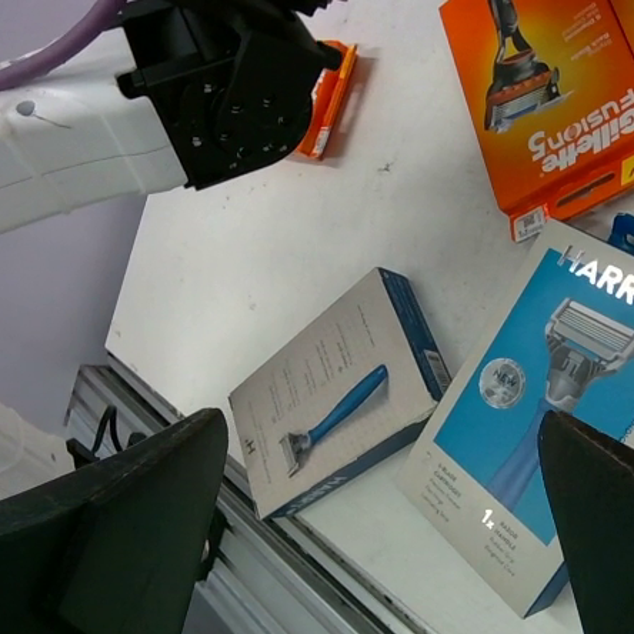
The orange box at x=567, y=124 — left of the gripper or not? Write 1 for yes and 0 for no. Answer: 0
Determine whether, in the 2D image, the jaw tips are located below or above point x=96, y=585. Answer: above
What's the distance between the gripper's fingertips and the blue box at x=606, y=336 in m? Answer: 0.180 metres
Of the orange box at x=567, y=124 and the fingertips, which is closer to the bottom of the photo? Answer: the fingertips
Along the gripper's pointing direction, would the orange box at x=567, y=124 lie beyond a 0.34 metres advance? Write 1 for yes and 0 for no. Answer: 0
